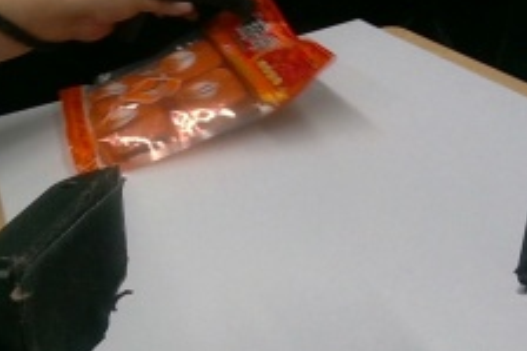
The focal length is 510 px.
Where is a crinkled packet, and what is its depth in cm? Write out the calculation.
Location: (234, 71)
Edges: (72, 151), (295, 33)
Apparent span = sqrt((295 - 72)^2 + (151 - 33)^2) = 252 px
True span: about 25.1 cm
Distance from the camera = focal length * true span / apparent span = 510 * 25.1 / 252 = 50.8 cm
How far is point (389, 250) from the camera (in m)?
0.36
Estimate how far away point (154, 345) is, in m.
0.31
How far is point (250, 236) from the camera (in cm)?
38.3
